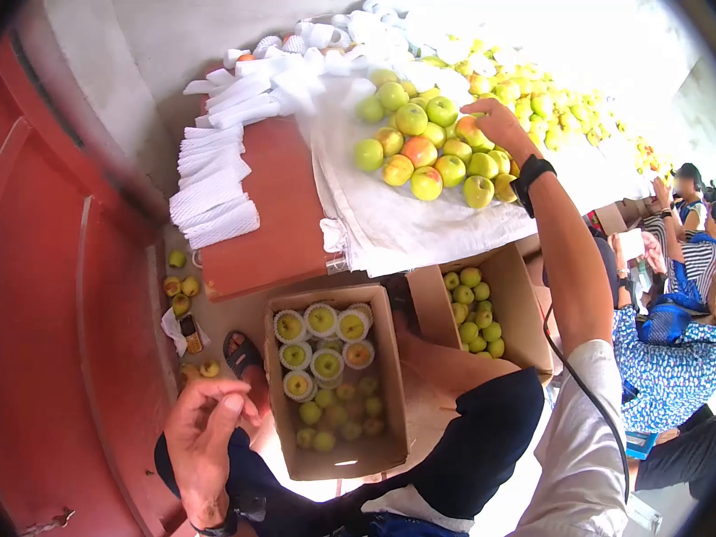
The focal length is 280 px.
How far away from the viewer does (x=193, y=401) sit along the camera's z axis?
18.7 cm

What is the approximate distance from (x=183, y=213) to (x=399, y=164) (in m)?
0.372

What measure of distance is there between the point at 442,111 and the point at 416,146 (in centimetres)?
10.6

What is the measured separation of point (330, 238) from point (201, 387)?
0.287 m

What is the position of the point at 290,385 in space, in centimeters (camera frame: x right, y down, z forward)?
(-16.8, 29.5, 63.5)

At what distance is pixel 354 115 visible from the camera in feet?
1.694

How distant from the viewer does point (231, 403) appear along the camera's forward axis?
0.649 feet

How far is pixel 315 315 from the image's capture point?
0.646m

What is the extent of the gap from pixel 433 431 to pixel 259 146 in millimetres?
919

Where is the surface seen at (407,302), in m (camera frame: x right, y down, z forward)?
(0.145, 0.100, 0.796)

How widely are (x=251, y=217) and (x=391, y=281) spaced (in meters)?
0.511

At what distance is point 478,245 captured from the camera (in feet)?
1.518

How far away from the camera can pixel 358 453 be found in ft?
1.875

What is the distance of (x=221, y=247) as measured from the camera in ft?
1.368

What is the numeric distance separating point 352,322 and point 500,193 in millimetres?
450

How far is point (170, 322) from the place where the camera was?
0.669m

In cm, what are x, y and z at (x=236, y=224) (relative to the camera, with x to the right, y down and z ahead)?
(-19.4, -7.2, 40.9)

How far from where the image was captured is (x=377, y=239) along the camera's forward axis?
1.398ft
